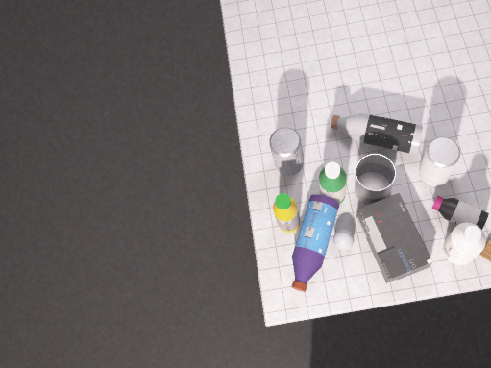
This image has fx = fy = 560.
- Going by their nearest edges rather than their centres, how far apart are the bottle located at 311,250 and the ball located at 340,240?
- 0.6 cm.
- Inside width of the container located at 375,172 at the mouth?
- 7.7 cm.
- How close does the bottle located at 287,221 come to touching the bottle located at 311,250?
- 0.9 cm.
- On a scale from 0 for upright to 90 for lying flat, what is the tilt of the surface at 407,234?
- 90°.
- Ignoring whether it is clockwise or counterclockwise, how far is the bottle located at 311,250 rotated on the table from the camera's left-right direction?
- 71°.
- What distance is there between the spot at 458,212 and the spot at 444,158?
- 12.1 cm.
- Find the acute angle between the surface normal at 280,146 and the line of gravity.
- 1°.
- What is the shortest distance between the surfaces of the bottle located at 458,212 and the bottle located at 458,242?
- 0.8 cm.
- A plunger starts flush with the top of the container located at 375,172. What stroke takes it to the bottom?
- 9.8 cm.
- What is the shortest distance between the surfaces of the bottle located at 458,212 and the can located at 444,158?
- 2.7 cm.
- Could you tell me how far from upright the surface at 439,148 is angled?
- 90°.
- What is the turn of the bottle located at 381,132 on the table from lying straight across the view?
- 17°.
